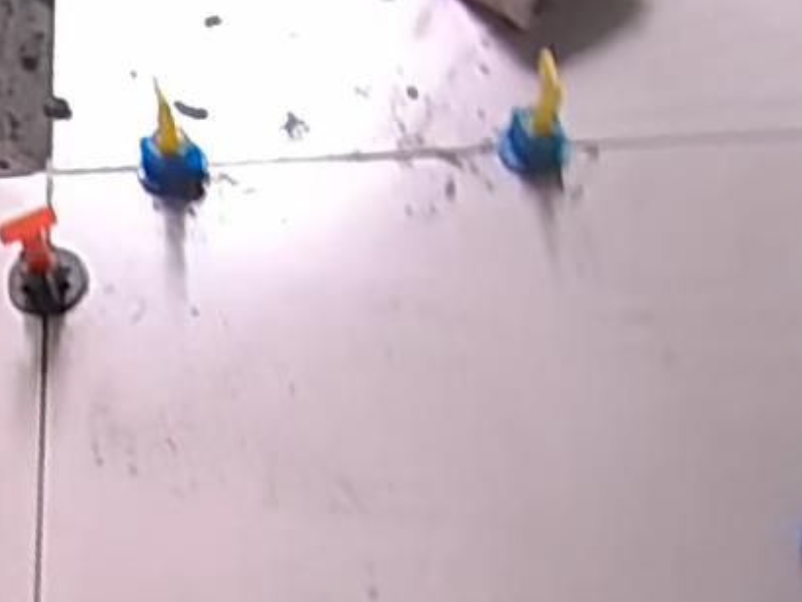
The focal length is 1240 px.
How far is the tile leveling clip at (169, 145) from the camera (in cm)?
57.5
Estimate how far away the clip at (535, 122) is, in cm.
57.2
